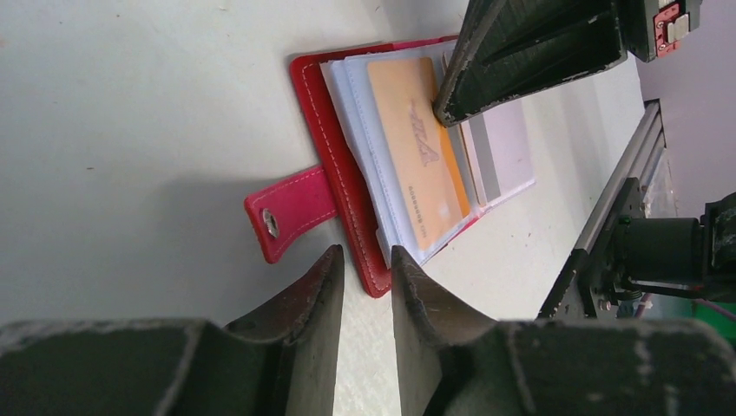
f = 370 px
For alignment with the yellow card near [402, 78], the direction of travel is right.
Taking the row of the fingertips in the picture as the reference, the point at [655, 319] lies below it.
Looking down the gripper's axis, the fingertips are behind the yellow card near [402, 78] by 0.074 meters.
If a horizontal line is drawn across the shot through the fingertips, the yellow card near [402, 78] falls above it.
